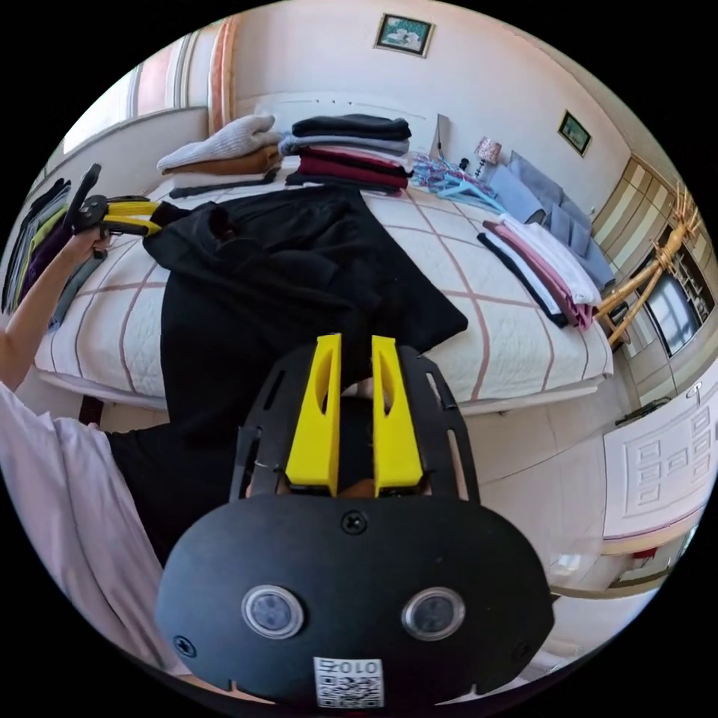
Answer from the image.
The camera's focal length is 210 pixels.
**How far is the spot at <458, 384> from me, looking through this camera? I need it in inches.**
10

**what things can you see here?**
bed, folded clothes, hangers, lamp, grippers, framed pictures

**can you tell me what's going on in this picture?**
someone is using hand-held grippers with yellow fingers to handle a black garment on a bed, with stacks of folded clothes around it.

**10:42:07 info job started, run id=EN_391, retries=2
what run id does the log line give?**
the run id is EN_391.

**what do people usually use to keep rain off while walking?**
an umbrella

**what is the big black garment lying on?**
it's lying on the bed, partly hanging over the edge.

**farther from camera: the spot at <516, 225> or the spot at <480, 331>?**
spot at <516, 225>

